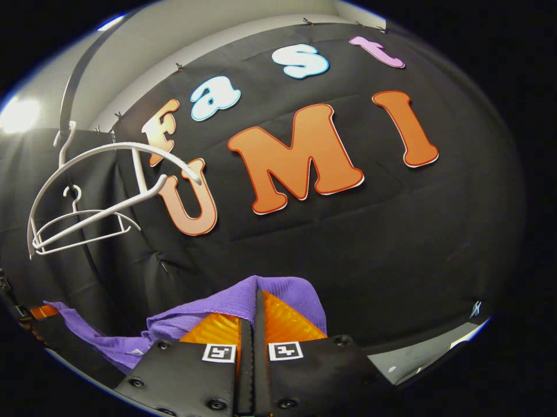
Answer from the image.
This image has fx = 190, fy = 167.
Question: distance camera the point at (132,108)
[cm]
Answer: about 72.4 cm

Question: What's the camera's distance to the garment at (224,304) in cm?
Answer: about 10.4 cm

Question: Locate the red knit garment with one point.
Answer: I don't see the red knit garment anywhere in the frame.

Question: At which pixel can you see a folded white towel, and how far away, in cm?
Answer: There isn't a folded white towel in this view.

